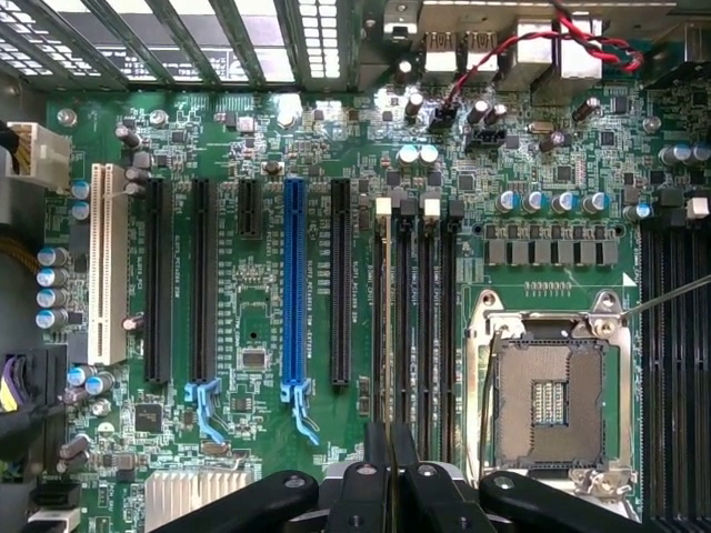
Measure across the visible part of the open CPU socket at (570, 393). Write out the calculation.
True size ≈ 7.7 cm
Edges: (467, 393), (631, 393)
Size in the image = 631 − 467 = 164 px
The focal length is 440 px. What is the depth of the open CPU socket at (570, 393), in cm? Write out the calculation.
Distance from the camera = focal length × true size / size in the image = 440 × 7.7 / 164 = 20.7 cm
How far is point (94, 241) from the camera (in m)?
0.186
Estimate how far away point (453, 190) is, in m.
0.203
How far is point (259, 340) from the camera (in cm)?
20.0
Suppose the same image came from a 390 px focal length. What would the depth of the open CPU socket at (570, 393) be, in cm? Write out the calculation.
Distance from the camera = focal length × true size / size in the image = 390 × 7.7 / 164 = 18.3 cm
